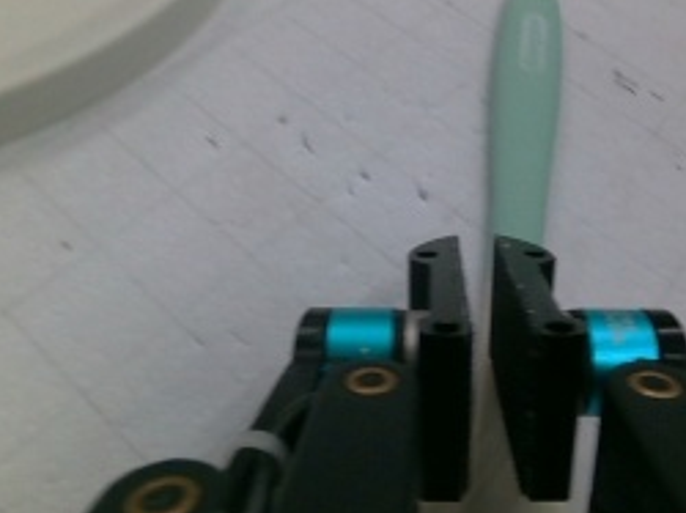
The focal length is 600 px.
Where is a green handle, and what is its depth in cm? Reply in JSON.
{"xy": [528, 58], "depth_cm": 16.1}
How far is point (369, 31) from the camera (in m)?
0.165
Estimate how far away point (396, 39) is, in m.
0.164
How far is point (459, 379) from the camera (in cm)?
7.7
